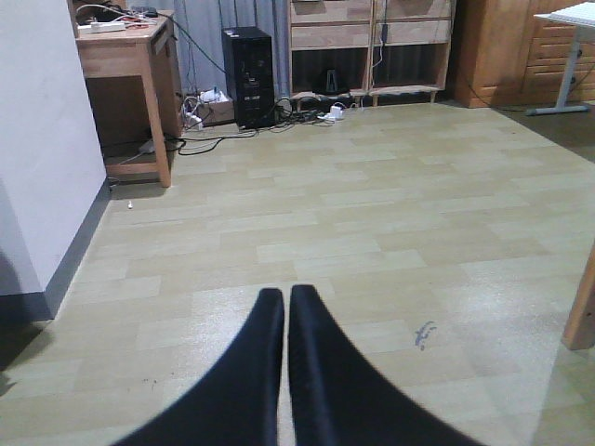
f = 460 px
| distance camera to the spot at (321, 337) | 0.09 meters |
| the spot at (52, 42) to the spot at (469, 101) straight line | 2.79 meters |
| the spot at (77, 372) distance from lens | 1.28 meters |
